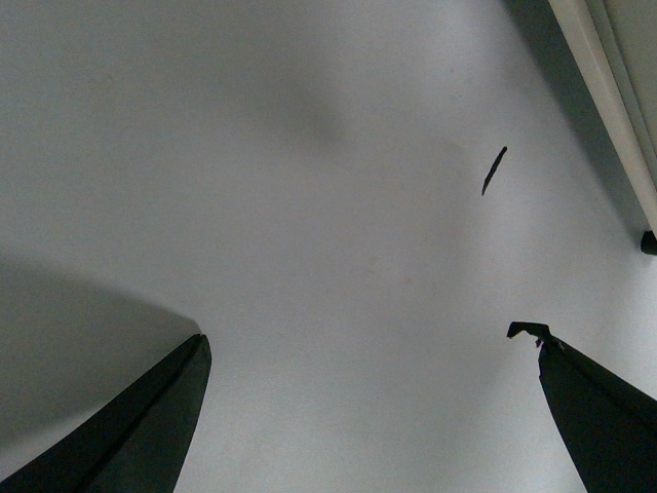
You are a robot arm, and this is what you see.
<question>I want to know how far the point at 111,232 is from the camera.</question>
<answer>86 millimeters</answer>
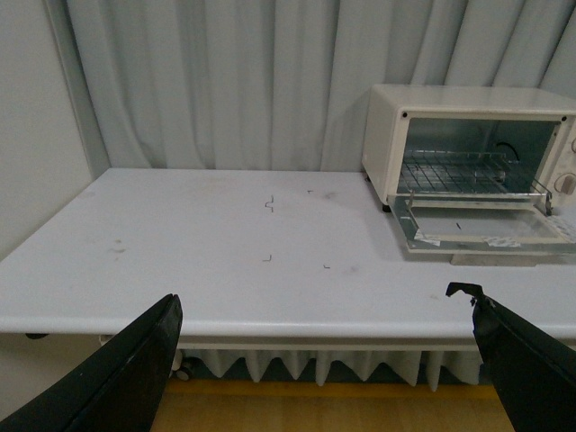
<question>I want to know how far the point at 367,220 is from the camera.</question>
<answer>660 millimeters</answer>
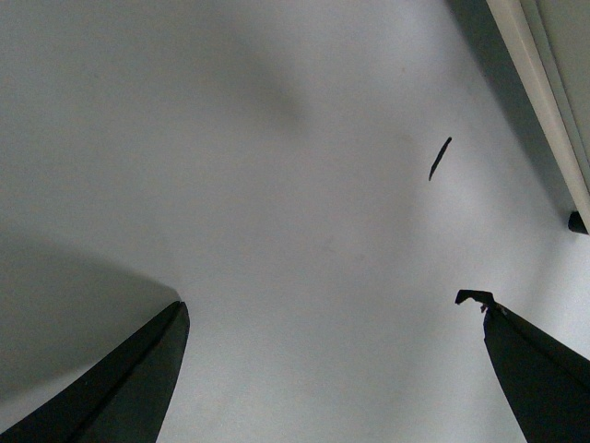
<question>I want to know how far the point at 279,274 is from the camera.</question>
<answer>119 millimeters</answer>
